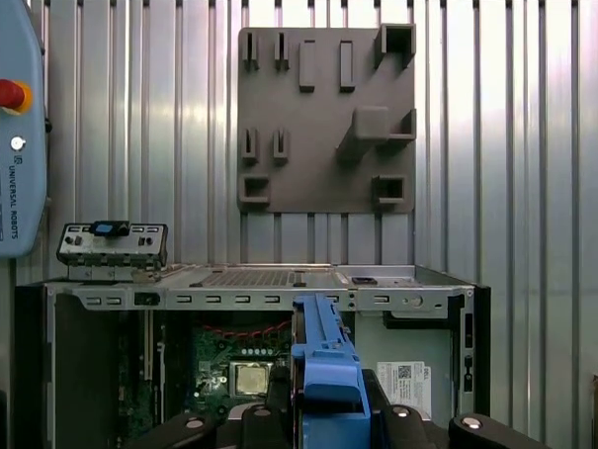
**How far does the point at 35,134 lie from the point of view of this shot? Answer in cm. Tell me briefly.**
Along the camera's viewing axis, the point at 35,134 is 41.9 cm out.

**How far does the point at 99,155 lie from the point of view of this shot? Answer in cm. Tell me briefly.**
Along the camera's viewing axis, the point at 99,155 is 46.3 cm out.

**How far does the point at 171,276 lie from the point of view of this shot? Answer in cm. Tell me briefly.**
Along the camera's viewing axis, the point at 171,276 is 36.3 cm out.

